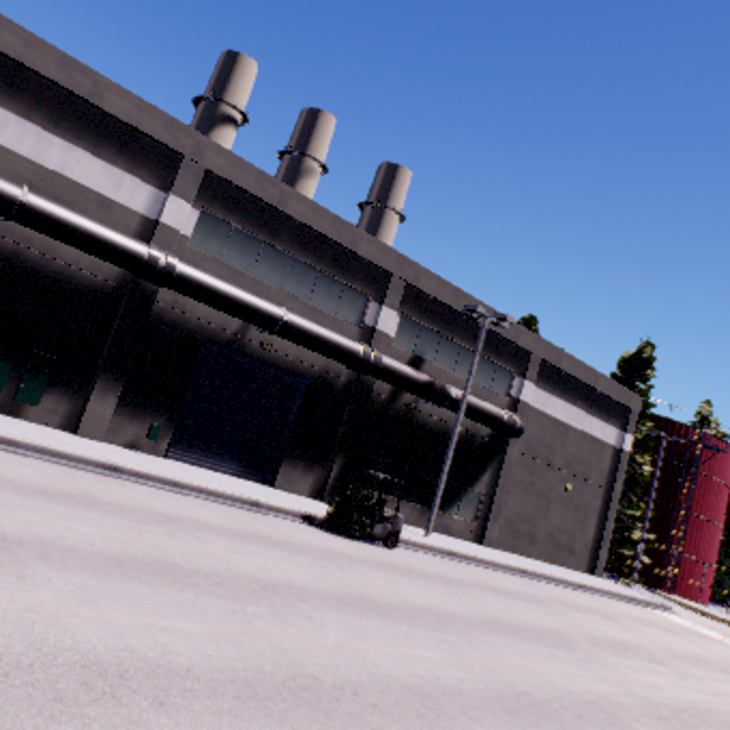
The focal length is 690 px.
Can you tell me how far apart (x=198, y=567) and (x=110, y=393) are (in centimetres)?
1113

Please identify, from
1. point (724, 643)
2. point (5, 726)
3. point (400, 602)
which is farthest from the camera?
point (724, 643)

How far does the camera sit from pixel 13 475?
13.9 meters

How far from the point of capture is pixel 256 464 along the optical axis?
2700cm

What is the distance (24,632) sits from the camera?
283 inches

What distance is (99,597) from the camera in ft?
29.7

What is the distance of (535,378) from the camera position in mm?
38033

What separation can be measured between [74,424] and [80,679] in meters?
16.2

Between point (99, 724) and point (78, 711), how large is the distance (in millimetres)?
230

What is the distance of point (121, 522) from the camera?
13513 mm

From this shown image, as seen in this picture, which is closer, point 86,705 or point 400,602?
point 86,705

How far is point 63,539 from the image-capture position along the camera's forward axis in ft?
35.7

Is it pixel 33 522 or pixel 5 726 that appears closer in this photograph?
pixel 5 726

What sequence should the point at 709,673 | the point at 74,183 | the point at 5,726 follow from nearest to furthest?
the point at 5,726, the point at 74,183, the point at 709,673

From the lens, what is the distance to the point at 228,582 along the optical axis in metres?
12.3

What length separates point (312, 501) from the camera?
92.0 ft

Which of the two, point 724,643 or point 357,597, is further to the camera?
point 724,643

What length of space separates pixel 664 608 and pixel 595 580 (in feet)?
12.6

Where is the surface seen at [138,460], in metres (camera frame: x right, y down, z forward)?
(-7.06, 2.86, 21.05)

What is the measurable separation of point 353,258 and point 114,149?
1114 cm

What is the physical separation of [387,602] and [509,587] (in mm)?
11895

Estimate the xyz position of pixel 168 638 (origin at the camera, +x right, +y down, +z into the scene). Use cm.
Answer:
(-244, 325, 866)

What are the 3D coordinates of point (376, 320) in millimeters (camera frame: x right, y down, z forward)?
(344, -2028, 29703)
